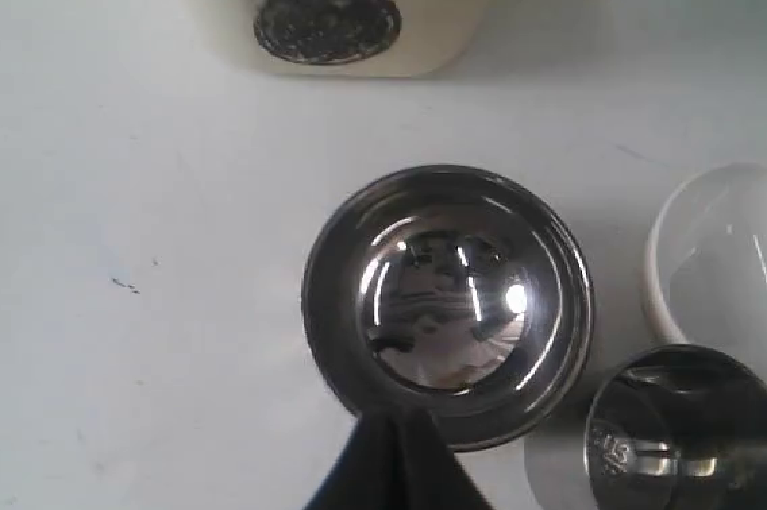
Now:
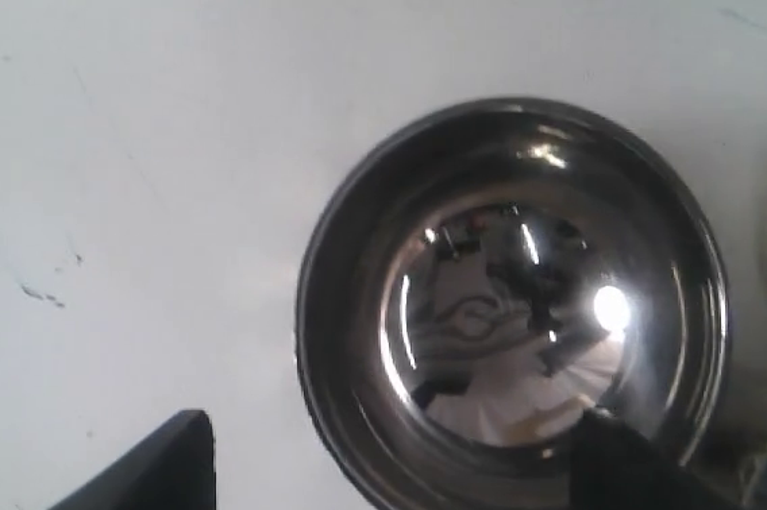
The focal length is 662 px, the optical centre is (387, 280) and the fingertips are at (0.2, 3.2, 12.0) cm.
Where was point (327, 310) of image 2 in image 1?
[326, 280]
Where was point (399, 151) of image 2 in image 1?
[383, 189]
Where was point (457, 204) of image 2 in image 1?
[418, 224]
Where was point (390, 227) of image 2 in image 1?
[374, 237]
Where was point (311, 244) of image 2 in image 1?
[319, 237]
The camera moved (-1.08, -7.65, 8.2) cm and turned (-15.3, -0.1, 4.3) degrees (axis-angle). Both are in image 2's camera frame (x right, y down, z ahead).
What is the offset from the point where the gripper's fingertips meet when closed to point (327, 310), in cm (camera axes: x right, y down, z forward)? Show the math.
Match in image 1: (326, 280)
Lens distortion: small
Without the rotation = (326, 280) rotated by (15.3, 0.1, -4.3) degrees = (318, 104)
Shift in y = 104 - 310 = -206 px
Pixels from centre = 104 - 280 = -176 px
Depth = (focal length · move down - pixels from centre · move ahead) / shift = (662 · (-7.65) - (-176) · 8.2) / (-206) = (-5064.3 - (-1443.2)) / (-206) = -3621.1 / (-206) = 17.6 cm
Right of the camera = (x - centre x) · depth / focal length = (327 - 387) · 17.6 / 662 = -1.6 cm
Down from the camera = (y - centre y) · depth / focal length = (310 - 280) · 17.6 / 662 = 0.8 cm
Offset = (right, down, depth) - fingertips = (-1.6, 0.8, 17.6) - (0.2, 3.2, 12.0) = (-1.8, -2.4, 5.6) cm
Would closing now pinch that exact spot? no
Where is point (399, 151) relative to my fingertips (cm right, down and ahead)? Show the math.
Match in image 1: (383, 189)
Lens distortion: small
Without the rotation = (383, 189) rotated by (15.3, 0.1, -4.3) degrees = (370, -2)
Shift in y = -2 - 151 = -153 px
Pixels from centre = -2 - 280 = -282 px
Depth = (focal length · move down - pixels from centre · move ahead) / shift = (662 · (-7.65) - (-282) · 8.2) / (-153) = (-5064.3 - (-2312.4)) / (-153) = -2751.9 / (-153) = 18.0 cm
Right of the camera = (x - centre x) · depth / focal length = (399 - 387) · 18.0 / 662 = 0.3 cm
Down from the camera = (y - centre y) · depth / focal length = (151 - 280) · 18.0 / 662 = -3.5 cm
Offset = (right, down, depth) - fingertips = (0.3, -3.5, 18.0) - (0.2, 3.2, 12.0) = (0.1, -6.7, 6.0) cm
Would closing now pinch that exact spot? no
